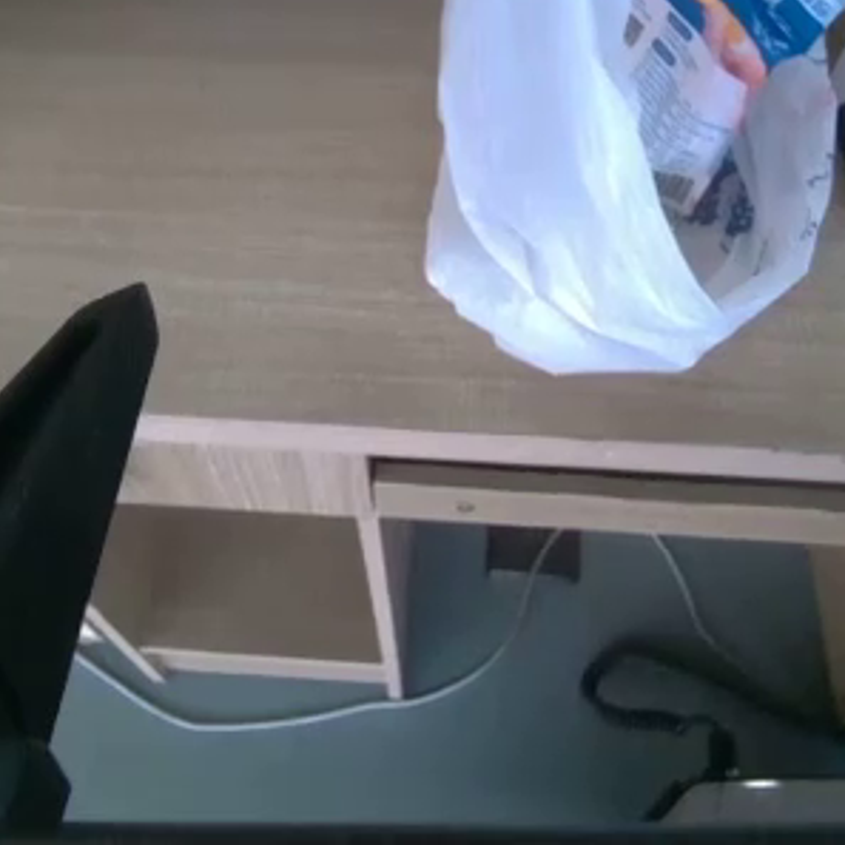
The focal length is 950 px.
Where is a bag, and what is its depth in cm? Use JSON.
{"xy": [607, 288], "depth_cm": 39.0}
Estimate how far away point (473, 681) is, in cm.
103.2
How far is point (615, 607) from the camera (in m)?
1.075
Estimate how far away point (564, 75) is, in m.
0.378
